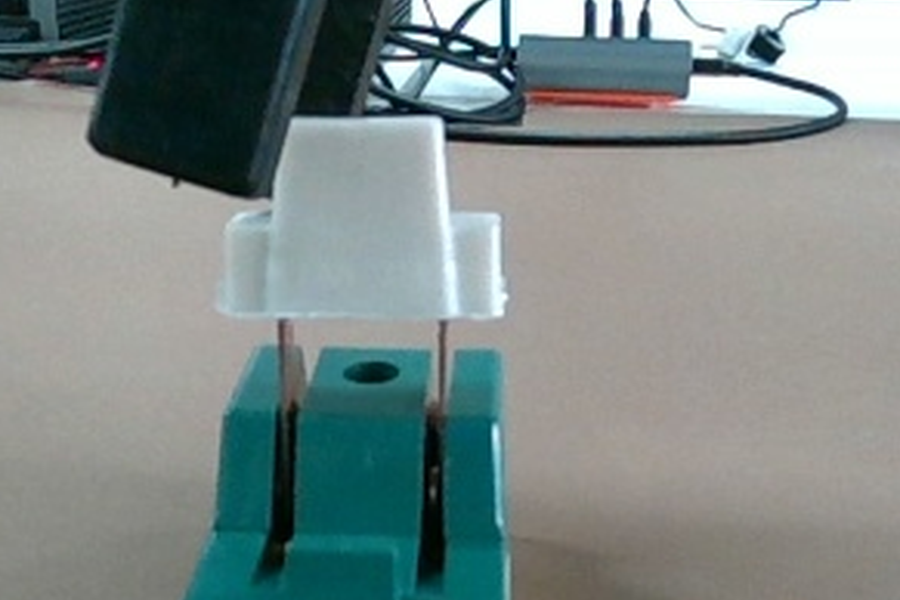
Could you tell me the width of the small white block, in cm? Roughly is fine. roughly 4 cm
The small white block is how far from the camera, in cm? Roughly is fine. roughly 17 cm
